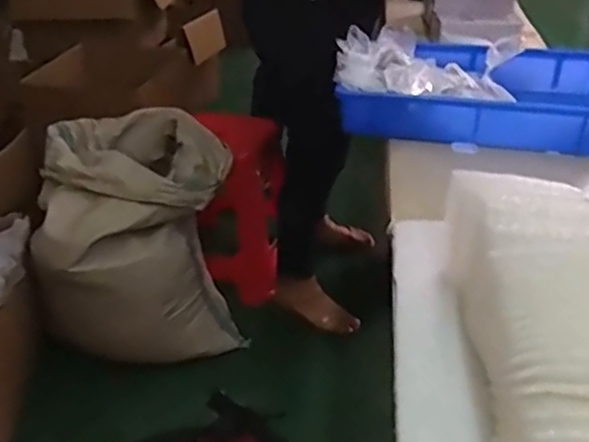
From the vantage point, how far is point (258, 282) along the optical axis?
193.5 centimetres

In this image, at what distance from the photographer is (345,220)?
6.828 feet

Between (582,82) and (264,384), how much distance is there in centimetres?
97.6

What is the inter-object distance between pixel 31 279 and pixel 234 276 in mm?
644

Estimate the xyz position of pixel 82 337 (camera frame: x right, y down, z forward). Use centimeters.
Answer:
(-49.5, 27.3, 150.2)

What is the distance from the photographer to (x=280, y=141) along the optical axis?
5.964 feet

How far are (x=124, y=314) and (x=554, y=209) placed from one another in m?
1.131

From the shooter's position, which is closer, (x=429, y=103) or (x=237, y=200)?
(x=429, y=103)

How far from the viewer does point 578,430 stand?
429mm

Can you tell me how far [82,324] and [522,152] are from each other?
1.018 metres

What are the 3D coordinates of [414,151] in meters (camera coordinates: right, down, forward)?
(0.186, -0.108, 1.031)

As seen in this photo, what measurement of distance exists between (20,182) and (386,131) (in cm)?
121.5

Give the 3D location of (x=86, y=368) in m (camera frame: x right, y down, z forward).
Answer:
(-0.495, 0.351, 1.531)

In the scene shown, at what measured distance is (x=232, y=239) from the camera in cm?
190.7

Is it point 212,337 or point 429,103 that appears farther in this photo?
point 212,337

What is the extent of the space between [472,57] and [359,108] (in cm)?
30.2

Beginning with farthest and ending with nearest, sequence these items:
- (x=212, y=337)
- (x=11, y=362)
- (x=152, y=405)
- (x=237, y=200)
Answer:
(x=237, y=200), (x=212, y=337), (x=152, y=405), (x=11, y=362)

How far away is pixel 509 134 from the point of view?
989 mm

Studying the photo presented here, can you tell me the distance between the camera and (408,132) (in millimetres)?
1011

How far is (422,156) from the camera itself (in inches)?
40.54

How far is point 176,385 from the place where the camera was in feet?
5.064

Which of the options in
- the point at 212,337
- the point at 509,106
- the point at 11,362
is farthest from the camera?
the point at 212,337

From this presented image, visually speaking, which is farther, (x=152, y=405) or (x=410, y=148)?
(x=152, y=405)
